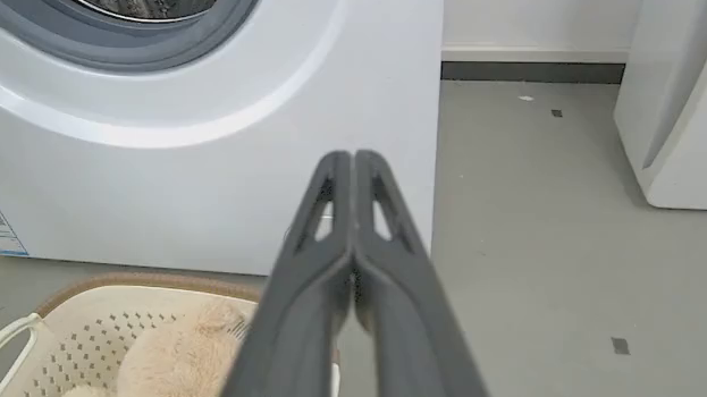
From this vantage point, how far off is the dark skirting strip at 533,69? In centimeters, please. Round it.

103 cm

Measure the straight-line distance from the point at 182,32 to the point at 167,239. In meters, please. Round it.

0.28 m

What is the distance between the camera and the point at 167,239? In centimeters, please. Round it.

69 cm

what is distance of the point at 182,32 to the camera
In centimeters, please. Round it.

50 cm

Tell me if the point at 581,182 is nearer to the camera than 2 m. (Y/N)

Y

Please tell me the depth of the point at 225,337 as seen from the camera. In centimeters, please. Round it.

54 cm

